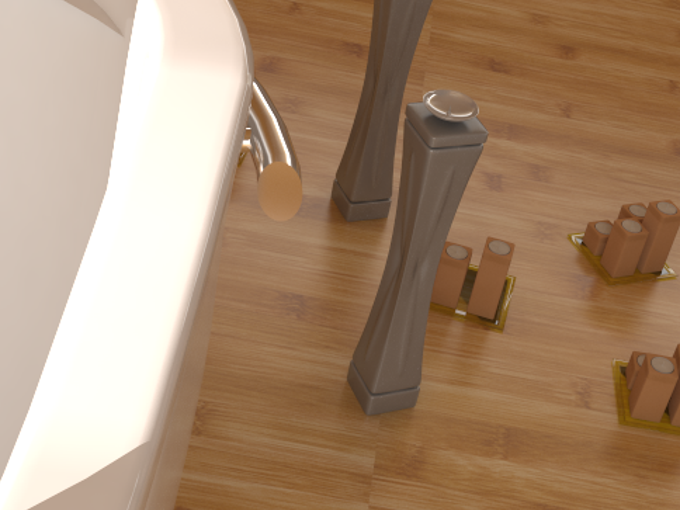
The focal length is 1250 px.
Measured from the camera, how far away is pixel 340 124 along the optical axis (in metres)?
2.31

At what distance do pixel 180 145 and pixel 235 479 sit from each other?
0.73m

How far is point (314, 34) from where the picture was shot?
2.57m

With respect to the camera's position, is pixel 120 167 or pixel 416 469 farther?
pixel 416 469

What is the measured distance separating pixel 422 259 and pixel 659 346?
0.54 meters

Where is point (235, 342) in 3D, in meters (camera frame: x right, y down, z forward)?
(-0.15, 0.12, 1.80)

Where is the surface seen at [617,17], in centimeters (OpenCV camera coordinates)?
(65, -56, 288)

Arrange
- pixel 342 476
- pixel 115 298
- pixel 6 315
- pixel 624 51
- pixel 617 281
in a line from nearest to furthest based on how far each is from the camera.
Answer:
pixel 115 298
pixel 6 315
pixel 342 476
pixel 617 281
pixel 624 51

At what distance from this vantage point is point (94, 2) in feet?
3.91

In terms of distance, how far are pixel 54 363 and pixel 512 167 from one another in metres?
1.54

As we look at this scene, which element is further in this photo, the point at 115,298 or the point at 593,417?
the point at 593,417

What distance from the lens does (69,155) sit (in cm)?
129

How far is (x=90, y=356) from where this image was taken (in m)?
0.85

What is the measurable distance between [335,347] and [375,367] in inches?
5.9

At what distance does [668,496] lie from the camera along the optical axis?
1.69 metres

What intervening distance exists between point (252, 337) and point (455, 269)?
33 centimetres

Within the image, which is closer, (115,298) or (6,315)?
(115,298)

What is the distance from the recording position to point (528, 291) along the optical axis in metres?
2.00

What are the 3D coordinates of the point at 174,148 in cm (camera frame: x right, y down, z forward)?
(-13, -8, 97)

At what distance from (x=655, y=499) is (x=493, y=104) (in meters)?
1.01

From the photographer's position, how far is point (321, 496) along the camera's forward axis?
160cm

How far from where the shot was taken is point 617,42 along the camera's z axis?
2771 mm

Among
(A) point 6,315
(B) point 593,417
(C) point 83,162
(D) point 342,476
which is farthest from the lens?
(B) point 593,417
